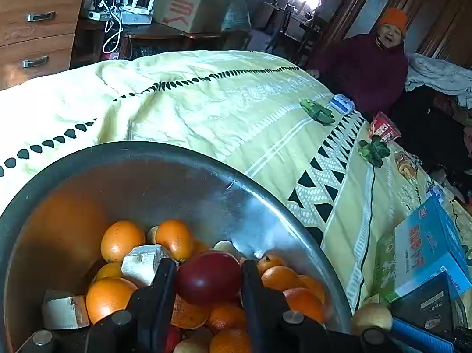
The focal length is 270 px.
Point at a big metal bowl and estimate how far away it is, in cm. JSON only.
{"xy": [168, 179], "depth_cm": 23.6}
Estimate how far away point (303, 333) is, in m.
0.07
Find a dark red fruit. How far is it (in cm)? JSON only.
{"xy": [209, 277], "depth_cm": 11.0}
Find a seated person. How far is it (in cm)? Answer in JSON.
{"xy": [370, 61], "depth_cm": 123.9}
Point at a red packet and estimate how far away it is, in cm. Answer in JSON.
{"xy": [385, 129], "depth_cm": 84.8}
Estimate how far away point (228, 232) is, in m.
0.27
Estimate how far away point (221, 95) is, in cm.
54.5
